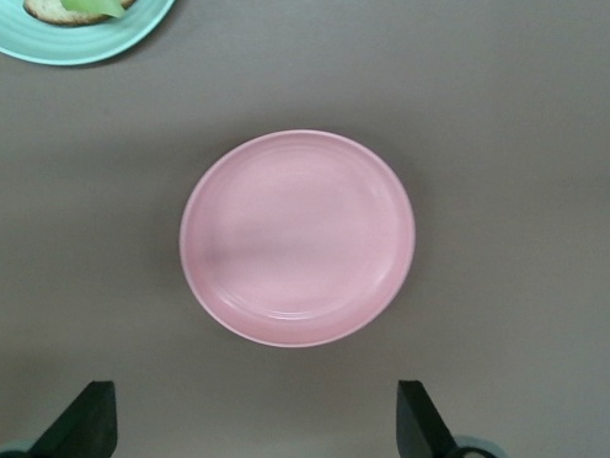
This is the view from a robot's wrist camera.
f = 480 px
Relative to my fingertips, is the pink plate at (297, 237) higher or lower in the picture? Higher.
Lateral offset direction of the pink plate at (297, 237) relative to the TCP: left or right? Right.
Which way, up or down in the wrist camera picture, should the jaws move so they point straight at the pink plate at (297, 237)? Up.
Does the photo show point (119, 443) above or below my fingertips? Below.
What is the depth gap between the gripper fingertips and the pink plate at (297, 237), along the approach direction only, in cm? Approximately 26.3 cm.
